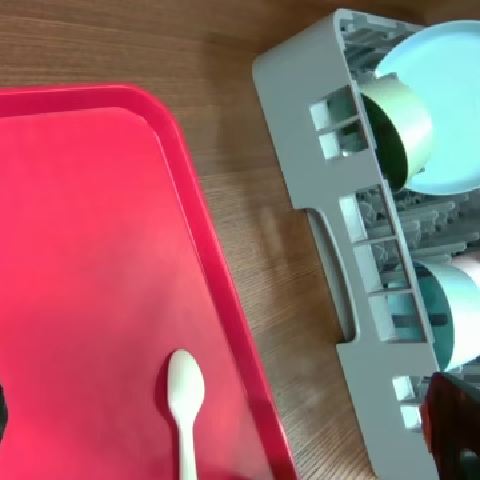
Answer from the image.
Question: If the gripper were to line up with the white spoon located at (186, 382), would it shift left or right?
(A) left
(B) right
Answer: A

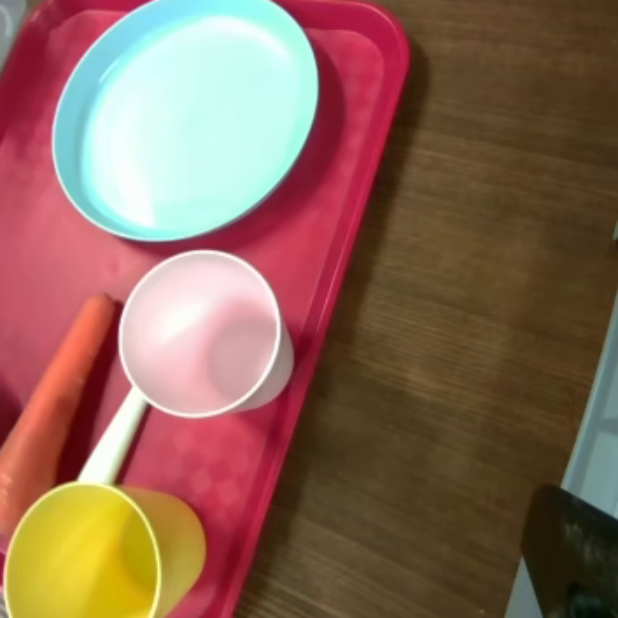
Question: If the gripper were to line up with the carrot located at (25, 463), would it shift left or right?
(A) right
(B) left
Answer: B

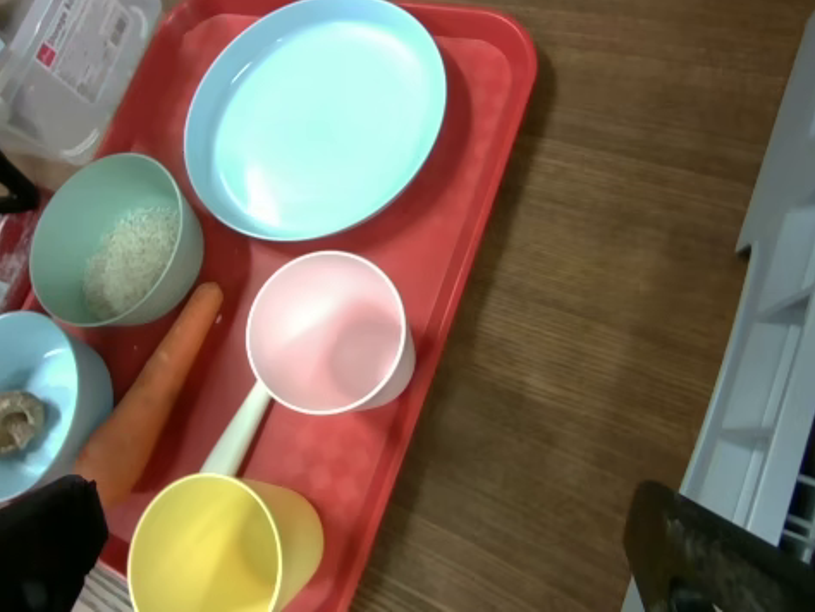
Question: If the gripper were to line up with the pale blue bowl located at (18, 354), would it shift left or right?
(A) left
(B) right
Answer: A

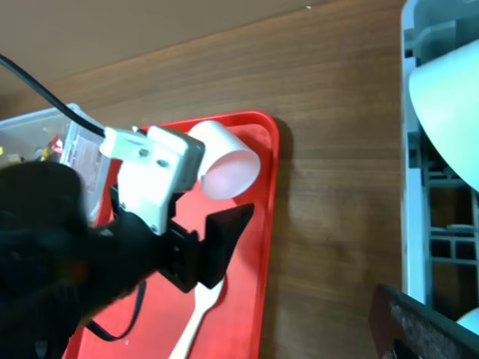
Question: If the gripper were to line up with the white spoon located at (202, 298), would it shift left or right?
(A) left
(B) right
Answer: A

